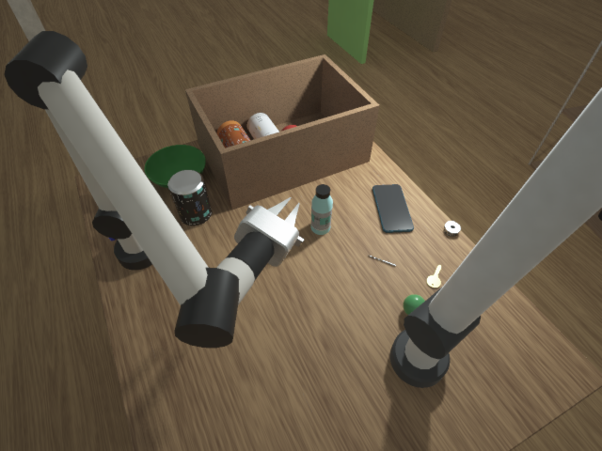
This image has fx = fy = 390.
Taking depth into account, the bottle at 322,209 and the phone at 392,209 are 0.198 metres apart.
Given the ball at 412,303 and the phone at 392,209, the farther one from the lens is the phone.
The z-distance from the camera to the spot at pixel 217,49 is 2.679 metres.
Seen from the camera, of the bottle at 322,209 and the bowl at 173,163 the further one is the bowl.
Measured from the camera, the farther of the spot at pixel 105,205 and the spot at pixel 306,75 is the spot at pixel 306,75.
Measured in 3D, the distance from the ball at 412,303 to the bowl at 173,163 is 0.678 metres.
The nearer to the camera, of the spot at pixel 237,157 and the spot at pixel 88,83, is the spot at pixel 237,157.
